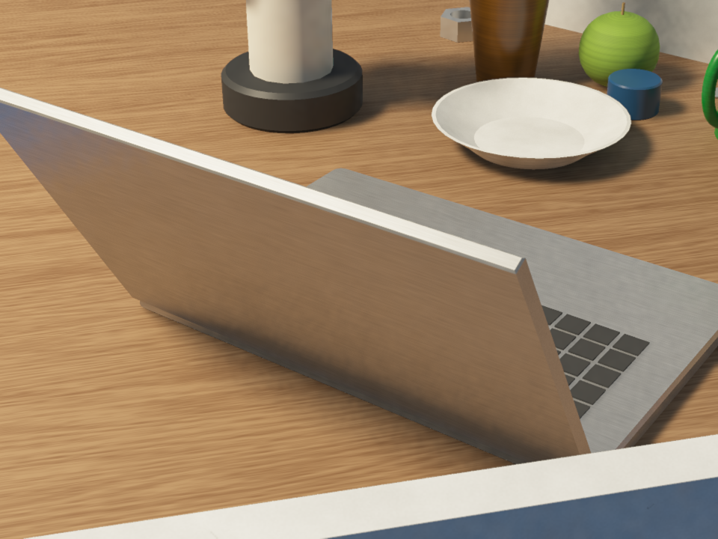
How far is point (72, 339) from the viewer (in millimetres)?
775

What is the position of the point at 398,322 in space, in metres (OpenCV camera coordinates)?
(0.018, 0.025, 0.594)

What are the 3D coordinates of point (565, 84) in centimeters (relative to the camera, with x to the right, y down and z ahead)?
(17.1, -15.3, 105.2)

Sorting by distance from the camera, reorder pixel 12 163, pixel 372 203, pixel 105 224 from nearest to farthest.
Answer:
pixel 105 224
pixel 372 203
pixel 12 163

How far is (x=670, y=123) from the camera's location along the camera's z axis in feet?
3.411

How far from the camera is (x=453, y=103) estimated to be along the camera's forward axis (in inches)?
40.59

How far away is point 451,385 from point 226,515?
248mm

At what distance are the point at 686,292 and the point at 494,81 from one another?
0.330 metres

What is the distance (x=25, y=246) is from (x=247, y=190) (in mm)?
364

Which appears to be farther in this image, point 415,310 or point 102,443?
point 102,443

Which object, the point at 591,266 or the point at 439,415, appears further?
the point at 591,266

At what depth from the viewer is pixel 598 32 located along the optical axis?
1074mm

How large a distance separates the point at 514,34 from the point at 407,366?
50.7cm

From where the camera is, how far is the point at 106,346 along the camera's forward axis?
0.768m

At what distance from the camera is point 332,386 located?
0.726 meters

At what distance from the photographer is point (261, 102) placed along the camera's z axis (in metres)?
1.018

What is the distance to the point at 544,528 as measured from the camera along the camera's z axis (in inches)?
15.80

